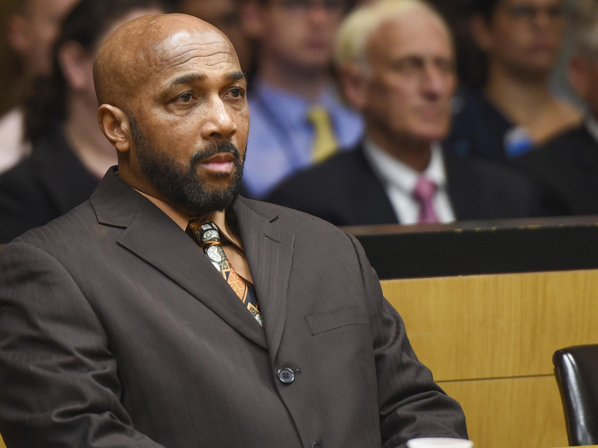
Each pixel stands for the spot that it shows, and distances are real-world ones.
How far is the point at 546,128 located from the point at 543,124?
0.11 ft

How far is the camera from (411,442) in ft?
9.08

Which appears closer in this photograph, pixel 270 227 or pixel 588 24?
pixel 270 227

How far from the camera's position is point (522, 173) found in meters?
6.77

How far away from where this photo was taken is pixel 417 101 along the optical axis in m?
6.55

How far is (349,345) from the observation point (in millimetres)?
3547

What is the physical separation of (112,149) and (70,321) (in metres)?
3.24

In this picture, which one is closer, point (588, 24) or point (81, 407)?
point (81, 407)

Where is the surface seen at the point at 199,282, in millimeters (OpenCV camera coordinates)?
(-180, 105, 3394)

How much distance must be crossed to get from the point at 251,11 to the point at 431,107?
2575mm

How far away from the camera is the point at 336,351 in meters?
3.52

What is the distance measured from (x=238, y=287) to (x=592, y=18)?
374 centimetres

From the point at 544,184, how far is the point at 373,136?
2.08 ft

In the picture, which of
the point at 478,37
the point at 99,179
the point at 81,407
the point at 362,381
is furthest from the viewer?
the point at 478,37

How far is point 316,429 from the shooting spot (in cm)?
333

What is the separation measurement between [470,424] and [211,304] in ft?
5.20

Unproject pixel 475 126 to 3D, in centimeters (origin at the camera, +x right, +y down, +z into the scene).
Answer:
(80, -44, 854)

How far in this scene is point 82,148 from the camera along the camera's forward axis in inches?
249

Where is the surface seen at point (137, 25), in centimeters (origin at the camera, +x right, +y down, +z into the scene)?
(-30, -37, 350)

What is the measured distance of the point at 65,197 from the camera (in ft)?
19.1

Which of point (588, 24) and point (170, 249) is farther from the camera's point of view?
point (588, 24)

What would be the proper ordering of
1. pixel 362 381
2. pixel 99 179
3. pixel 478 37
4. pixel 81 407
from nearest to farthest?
pixel 81 407, pixel 362 381, pixel 99 179, pixel 478 37

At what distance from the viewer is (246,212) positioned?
3789 mm
